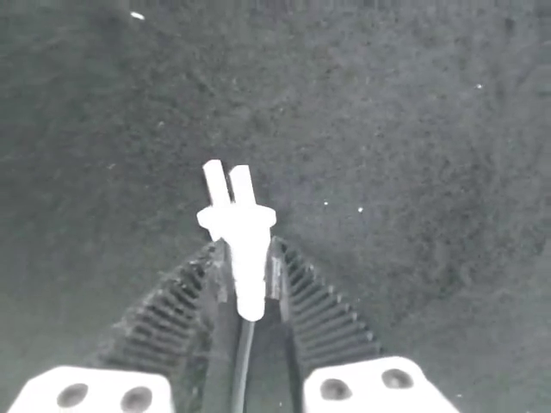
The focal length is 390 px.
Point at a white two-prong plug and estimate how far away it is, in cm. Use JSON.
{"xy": [242, 221], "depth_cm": 11.7}
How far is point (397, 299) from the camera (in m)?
0.14
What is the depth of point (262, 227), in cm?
11.9
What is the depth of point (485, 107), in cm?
12.4
